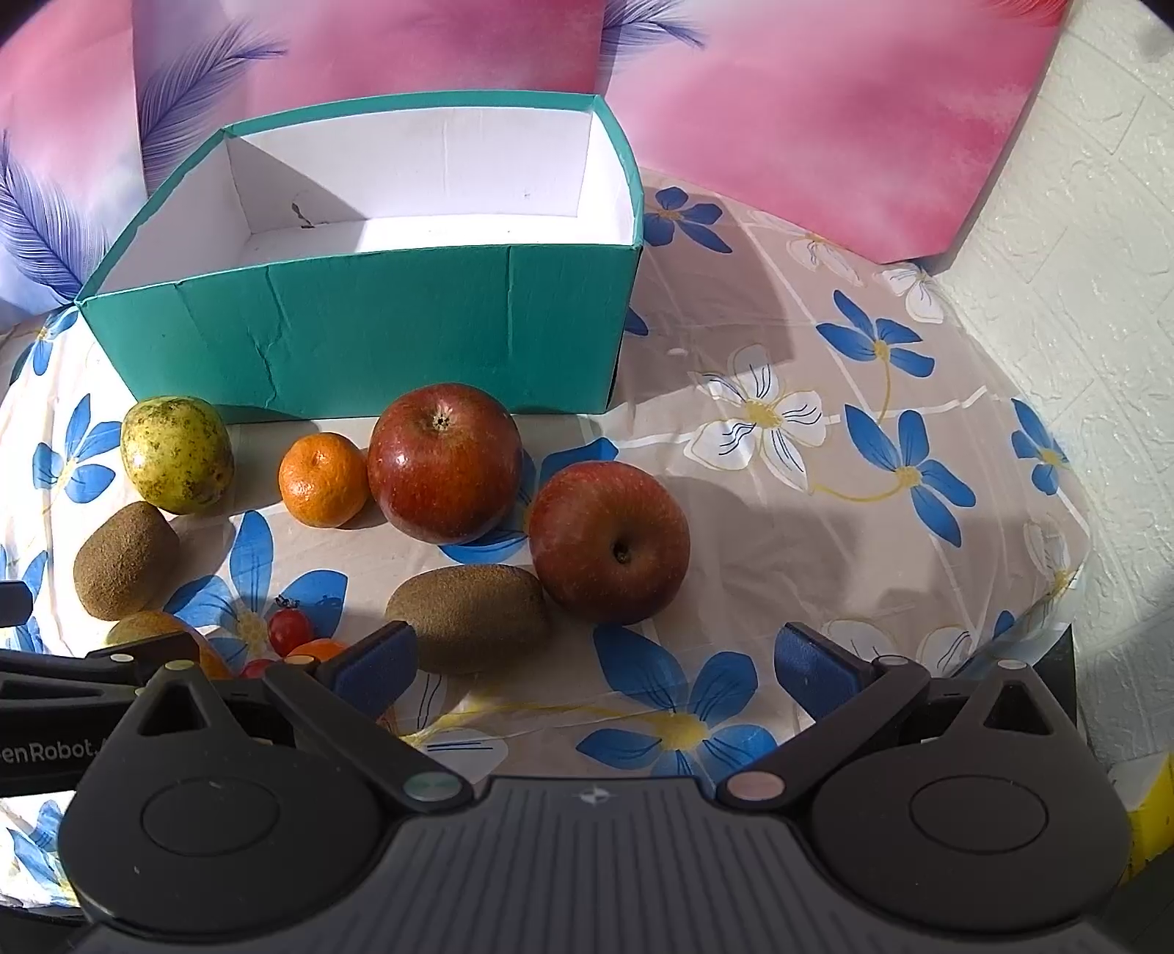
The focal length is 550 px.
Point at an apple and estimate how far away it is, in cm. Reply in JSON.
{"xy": [610, 542], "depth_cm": 20.4}
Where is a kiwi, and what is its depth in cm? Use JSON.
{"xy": [469, 617], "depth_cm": 19.9}
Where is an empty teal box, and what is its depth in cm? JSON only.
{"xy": [365, 332], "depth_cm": 21.4}
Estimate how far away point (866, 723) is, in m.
0.067
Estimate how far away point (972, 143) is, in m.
0.294
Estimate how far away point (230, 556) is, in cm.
22.7
